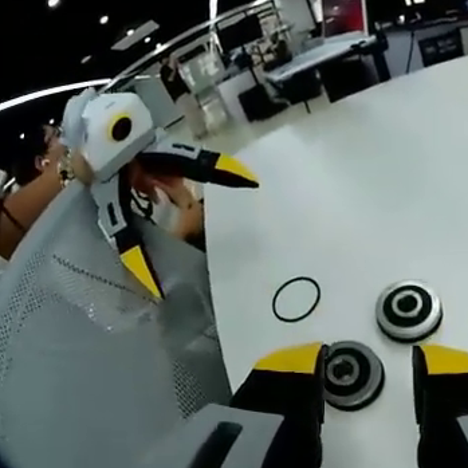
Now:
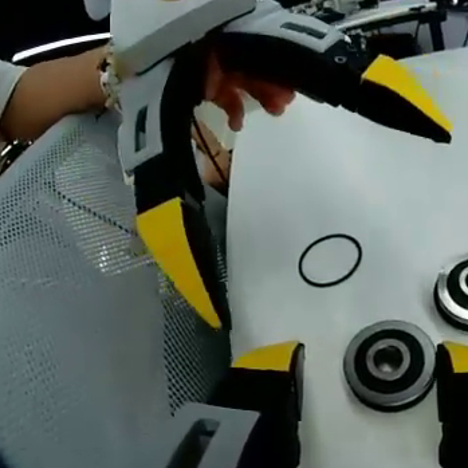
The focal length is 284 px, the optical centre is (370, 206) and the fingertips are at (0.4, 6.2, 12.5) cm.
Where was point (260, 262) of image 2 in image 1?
[240, 304]
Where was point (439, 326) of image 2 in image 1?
[384, 341]
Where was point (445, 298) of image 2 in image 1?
[383, 320]
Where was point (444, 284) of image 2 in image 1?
[381, 310]
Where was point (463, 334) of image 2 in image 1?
[403, 346]
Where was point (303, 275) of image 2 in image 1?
[277, 314]
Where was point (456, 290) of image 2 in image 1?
[390, 313]
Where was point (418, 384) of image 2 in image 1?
[367, 388]
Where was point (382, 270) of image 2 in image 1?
[339, 301]
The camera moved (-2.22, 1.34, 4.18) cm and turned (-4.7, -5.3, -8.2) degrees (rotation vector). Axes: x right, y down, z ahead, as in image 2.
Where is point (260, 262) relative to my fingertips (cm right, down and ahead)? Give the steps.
Match in image 1: (240, 304)
Lens distortion: too large to triangulate
Depth by eye ≈ 19.6 cm
Right of the camera ≈ -8.1 cm
Down from the camera ≈ 4.1 cm
Offset = (right, down, depth) − fingertips = (-8.1, 4.1, 19.6) − (0.4, 6.2, 12.5) = (-8.5, -2.1, 7.1) cm
If I closed now, would that point be between the fingertips? no
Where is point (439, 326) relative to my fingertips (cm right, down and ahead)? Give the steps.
Match in image 1: (384, 341)
Lens distortion: too large to triangulate
Depth by eye ≈ 13.7 cm
Right of the camera ≈ 3.6 cm
Down from the camera ≈ 6.3 cm
Offset = (right, down, depth) − fingertips = (3.6, 6.3, 13.7) − (0.4, 6.2, 12.5) = (3.2, 0.1, 1.2) cm
If I closed now, would that point be between the fingertips? maybe
